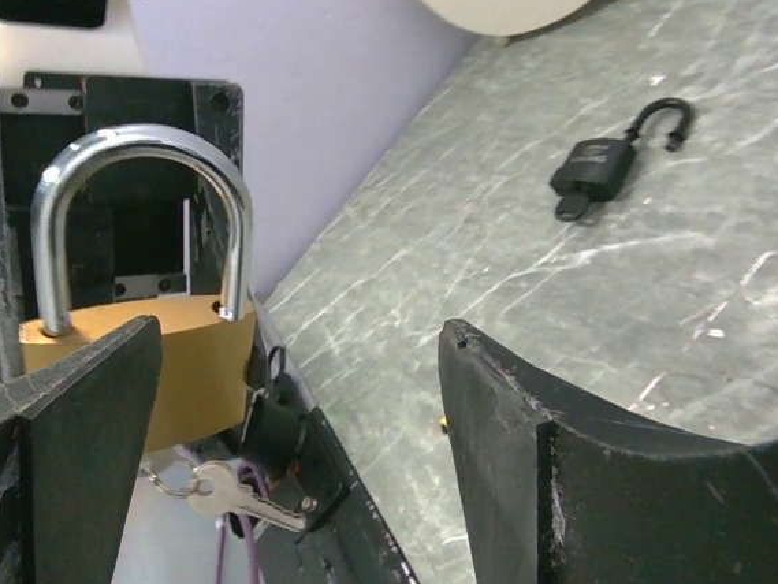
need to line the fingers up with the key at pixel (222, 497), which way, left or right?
Left.
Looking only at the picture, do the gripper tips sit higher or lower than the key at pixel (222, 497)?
Higher.
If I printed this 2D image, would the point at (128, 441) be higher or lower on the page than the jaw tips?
Lower.
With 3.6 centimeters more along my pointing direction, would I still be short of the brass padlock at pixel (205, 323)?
No.
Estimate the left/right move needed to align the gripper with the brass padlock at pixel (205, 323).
Left 2.9 centimeters.
